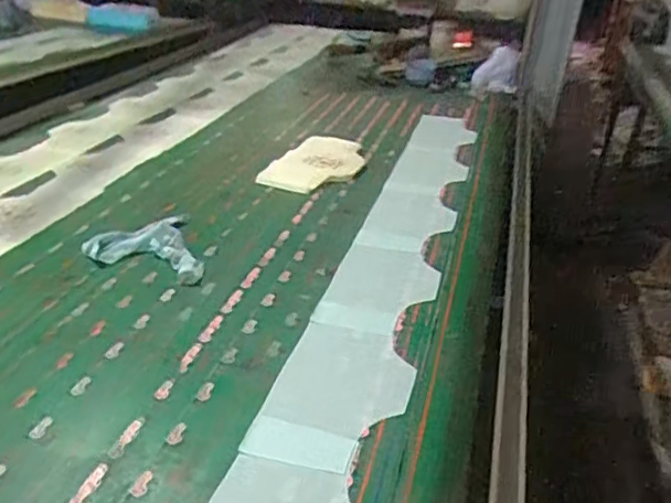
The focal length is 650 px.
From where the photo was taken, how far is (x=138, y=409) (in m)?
0.786

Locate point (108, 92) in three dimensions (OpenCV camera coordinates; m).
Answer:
(-0.917, -0.645, 2.610)

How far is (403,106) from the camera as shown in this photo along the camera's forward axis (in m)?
2.310

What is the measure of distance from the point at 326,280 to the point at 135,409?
0.391 meters

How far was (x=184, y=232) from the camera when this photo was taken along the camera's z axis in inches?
48.01

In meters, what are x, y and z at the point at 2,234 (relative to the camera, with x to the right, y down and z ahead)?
(-0.604, -0.031, 1.171)

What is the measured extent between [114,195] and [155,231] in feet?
0.853

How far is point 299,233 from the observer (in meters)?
1.245

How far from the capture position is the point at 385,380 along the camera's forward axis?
2.849ft

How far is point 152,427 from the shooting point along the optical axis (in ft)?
2.503

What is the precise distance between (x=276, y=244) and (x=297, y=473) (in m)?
0.559

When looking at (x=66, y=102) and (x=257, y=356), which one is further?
(x=66, y=102)

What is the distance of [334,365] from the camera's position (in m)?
0.871

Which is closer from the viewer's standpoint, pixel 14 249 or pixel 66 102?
pixel 14 249

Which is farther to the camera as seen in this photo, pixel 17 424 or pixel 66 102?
pixel 66 102

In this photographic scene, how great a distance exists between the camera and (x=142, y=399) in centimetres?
80.3

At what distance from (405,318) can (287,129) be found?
3.247ft

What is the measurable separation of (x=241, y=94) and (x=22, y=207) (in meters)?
1.367

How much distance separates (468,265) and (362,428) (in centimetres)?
43.4

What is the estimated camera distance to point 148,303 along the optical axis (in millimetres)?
1004

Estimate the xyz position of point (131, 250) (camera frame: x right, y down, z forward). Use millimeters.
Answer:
(-355, -1, 1125)

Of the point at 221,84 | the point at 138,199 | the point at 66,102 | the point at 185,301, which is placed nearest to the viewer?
the point at 185,301

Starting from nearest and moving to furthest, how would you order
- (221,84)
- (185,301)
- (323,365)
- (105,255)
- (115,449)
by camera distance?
(115,449)
(323,365)
(185,301)
(105,255)
(221,84)
